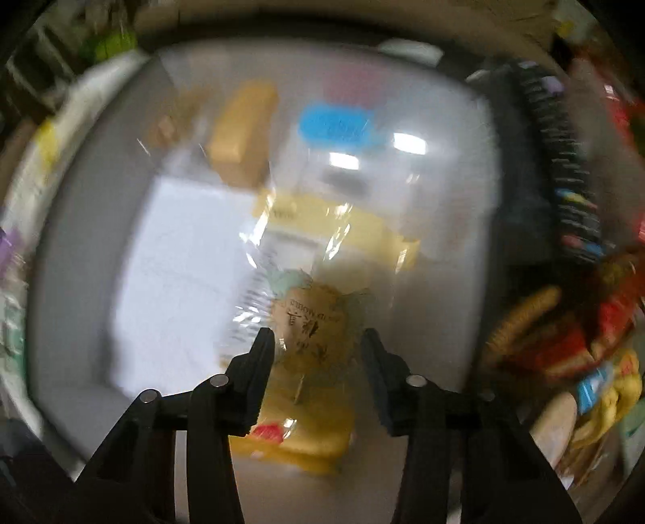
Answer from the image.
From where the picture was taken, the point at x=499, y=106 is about 0.131 m away.
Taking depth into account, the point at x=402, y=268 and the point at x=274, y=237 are 0.120 m apart.
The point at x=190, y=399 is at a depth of 0.064 m.
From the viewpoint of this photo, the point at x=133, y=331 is 0.223 m away.
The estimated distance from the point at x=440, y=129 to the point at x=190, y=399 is 0.259 m.
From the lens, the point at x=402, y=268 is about 0.217 m away.
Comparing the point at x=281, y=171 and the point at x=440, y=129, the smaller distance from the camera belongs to the point at x=440, y=129.
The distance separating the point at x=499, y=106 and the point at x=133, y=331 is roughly 0.420 m.
